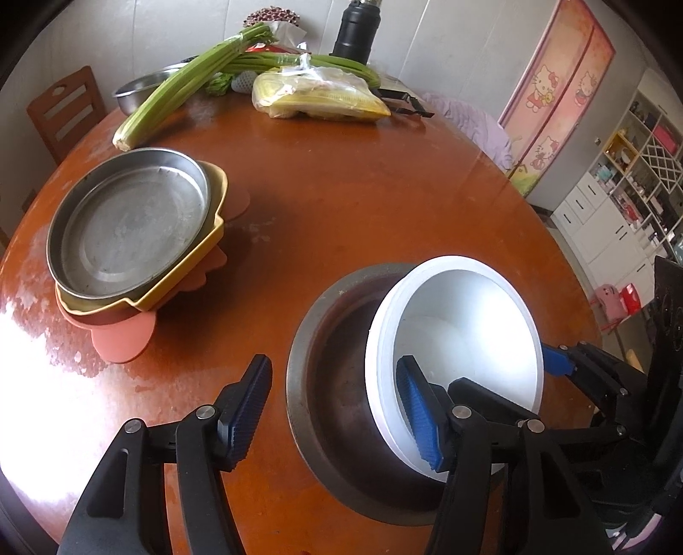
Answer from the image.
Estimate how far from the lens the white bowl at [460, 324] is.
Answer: 5.8 inches.
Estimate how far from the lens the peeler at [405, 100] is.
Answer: 20.0 inches.
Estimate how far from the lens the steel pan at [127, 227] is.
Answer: 5.7 inches.
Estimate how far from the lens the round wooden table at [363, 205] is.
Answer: 9.8 inches.
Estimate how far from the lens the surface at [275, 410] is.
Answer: 5.4 inches.
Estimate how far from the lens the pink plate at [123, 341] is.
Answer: 4.3 inches.
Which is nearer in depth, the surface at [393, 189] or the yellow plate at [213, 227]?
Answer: The yellow plate at [213, 227].
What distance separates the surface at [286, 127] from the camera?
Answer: 12.4 inches.
